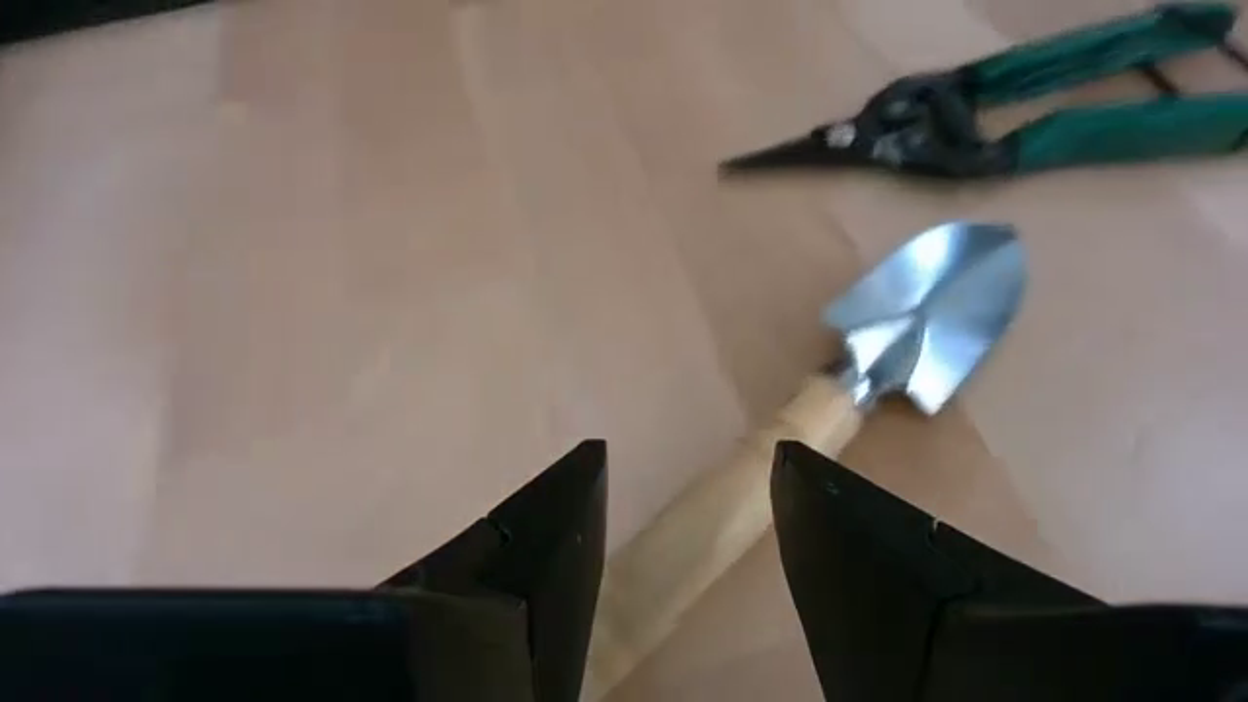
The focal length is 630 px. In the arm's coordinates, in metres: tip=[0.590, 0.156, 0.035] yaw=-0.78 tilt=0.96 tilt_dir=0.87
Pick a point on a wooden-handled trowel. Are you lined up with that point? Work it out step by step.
Wooden-handled trowel: pixel (921, 318)
Spot straight below the gripper: (691, 507)
Offset right in the picture ≈ 0.055 m
Offset up in the picture ≈ 0.044 m
Picture right, in the arm's axes = (cos(yaw), sin(yaw)) = (cos(-0.78), sin(-0.78)) = (0.711, -0.703)
Picture up, in the arm's axes = (-sin(yaw), cos(yaw)) = (0.703, 0.711)
Move = offset right · picture right + offset up · picture up = 0.055 · (0.711, -0.703) + 0.044 · (0.703, 0.711) = (0.070, -0.007) m
New position = tip + move = (0.590, 0.156) + (0.070, -0.007) = (0.660, 0.149) m
Length of the move = √(0.070² + (-0.007)²) = 0.070 m
Lined up (within 0.02 m)? 0.070 ≥ 0.02, so no
